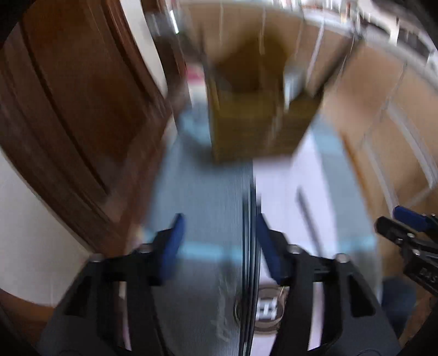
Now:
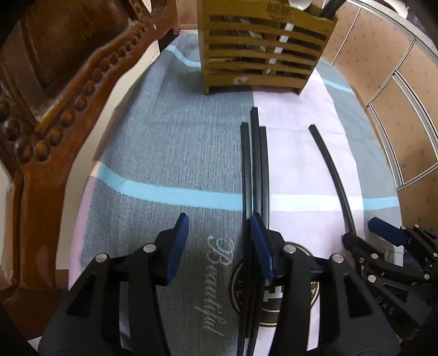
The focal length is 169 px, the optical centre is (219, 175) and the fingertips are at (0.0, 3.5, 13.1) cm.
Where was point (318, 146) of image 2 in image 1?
[302, 204]
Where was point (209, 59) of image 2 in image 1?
[218, 145]
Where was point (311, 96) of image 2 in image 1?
[301, 155]
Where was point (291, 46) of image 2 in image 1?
[284, 125]
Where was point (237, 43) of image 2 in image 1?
[240, 130]
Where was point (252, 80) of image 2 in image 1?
[252, 152]
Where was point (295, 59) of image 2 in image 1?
[287, 133]
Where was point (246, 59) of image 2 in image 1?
[247, 140]
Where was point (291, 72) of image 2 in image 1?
[284, 140]
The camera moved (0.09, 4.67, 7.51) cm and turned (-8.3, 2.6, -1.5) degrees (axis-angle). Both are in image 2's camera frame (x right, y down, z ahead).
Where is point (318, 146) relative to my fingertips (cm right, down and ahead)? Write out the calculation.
Match in image 1: (302, 204)
Lens distortion: too large to triangulate
Depth by eye ≈ 17.0 cm
Right of the camera ≈ 11.5 cm
Down from the camera ≈ -3.4 cm
From the fingertips = (right, down, depth) - fingertips = (11.5, -3.4, 17.0) - (0.0, 3.5, 13.1) = (11.5, -6.9, 3.9) cm
Would closing now pinch that exact spot? no
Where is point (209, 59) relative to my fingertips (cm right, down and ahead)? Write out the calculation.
Match in image 1: (218, 145)
Lens distortion: too large to triangulate
Depth by eye ≈ 15.7 cm
Right of the camera ≈ -1.1 cm
Down from the camera ≈ -12.9 cm
From the fingertips = (right, down, depth) - fingertips = (-1.1, -12.9, 15.7) - (0.0, 3.5, 13.1) = (-1.1, -16.4, 2.6) cm
Would closing now pinch that exact spot? no
